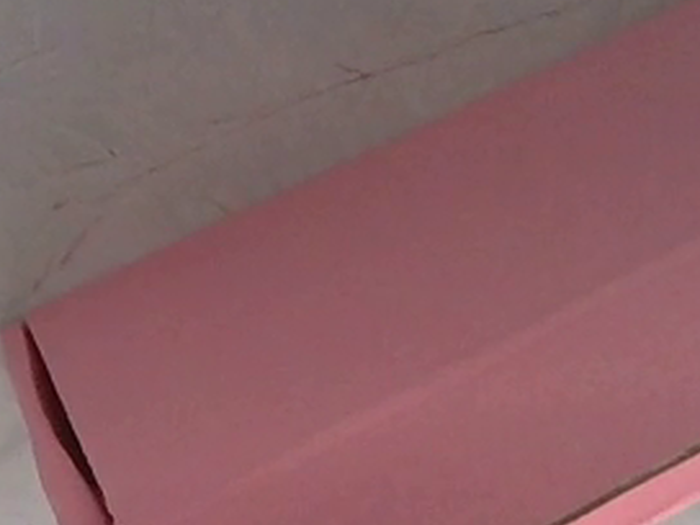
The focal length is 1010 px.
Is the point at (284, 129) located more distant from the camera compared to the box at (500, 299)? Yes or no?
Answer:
Yes.
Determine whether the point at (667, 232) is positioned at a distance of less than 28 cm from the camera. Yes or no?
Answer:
Yes.
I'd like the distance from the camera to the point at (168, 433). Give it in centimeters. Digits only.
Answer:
14.4
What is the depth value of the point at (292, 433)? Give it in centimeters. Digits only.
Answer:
13.5
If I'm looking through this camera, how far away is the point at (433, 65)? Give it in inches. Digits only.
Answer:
9.8
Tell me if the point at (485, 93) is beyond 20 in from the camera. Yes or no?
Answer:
No.
